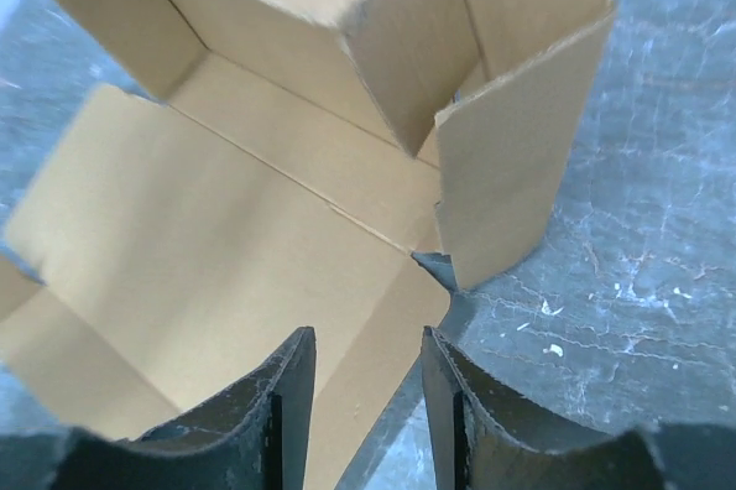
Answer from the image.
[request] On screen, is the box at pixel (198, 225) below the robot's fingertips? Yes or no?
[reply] No.
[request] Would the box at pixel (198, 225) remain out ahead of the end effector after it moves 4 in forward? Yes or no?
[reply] yes
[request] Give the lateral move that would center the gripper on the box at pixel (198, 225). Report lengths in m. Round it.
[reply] From here, 0.13 m left.
